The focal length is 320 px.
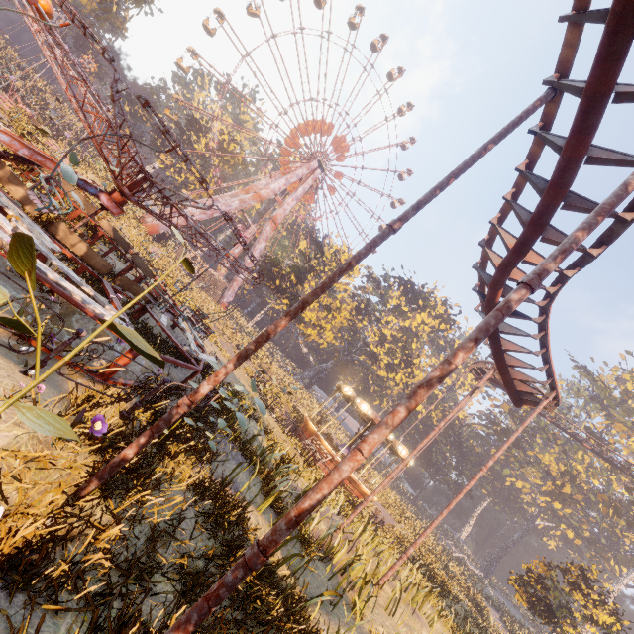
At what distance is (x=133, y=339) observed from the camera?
155 cm

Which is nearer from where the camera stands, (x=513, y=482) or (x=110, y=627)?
(x=110, y=627)

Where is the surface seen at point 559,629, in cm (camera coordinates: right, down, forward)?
(1470, 1896, 1923)

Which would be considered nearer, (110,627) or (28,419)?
(28,419)

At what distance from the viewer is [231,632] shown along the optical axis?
4.44 m

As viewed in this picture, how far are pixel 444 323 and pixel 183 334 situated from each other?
48739 millimetres

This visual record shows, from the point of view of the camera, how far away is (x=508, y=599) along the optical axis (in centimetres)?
5069

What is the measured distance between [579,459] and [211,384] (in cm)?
5165

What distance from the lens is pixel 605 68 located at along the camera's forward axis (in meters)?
4.35

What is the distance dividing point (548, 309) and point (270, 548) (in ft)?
31.2

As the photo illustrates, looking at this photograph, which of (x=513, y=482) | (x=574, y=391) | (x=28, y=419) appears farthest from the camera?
(x=513, y=482)

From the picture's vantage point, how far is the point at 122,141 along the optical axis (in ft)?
31.4

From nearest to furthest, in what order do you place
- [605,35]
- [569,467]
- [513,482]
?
[605,35] → [569,467] → [513,482]

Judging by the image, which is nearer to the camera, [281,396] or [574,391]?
[281,396]

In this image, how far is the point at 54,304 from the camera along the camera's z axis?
7348mm

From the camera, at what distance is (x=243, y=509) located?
6.98 m

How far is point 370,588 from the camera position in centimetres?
836

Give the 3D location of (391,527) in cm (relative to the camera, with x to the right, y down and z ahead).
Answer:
(571, 1606, 2419)

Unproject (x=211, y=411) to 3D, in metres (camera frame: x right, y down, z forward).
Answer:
(-3.43, 3.08, 10.31)

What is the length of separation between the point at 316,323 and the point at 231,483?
34007 mm

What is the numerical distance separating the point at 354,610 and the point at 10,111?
33.9 m

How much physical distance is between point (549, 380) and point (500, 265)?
5.80 m

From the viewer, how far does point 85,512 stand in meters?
4.10
